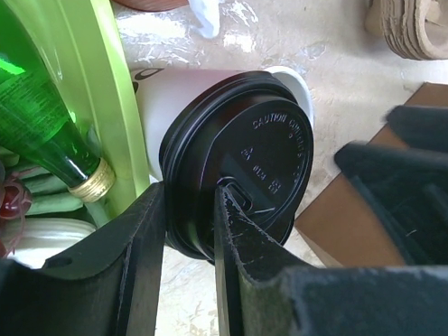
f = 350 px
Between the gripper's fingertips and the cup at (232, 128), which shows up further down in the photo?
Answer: the gripper's fingertips
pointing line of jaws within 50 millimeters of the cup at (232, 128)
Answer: yep
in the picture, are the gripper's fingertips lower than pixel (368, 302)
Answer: nope
